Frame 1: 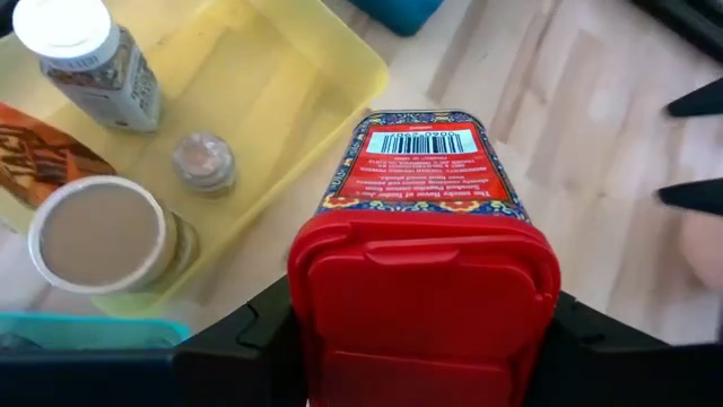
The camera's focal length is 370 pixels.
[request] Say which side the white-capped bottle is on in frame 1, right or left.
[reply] Left.
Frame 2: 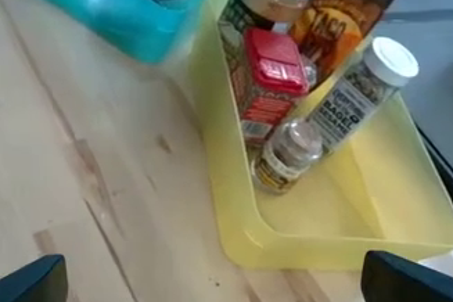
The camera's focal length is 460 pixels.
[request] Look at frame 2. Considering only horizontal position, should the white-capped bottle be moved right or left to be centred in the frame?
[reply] Left.
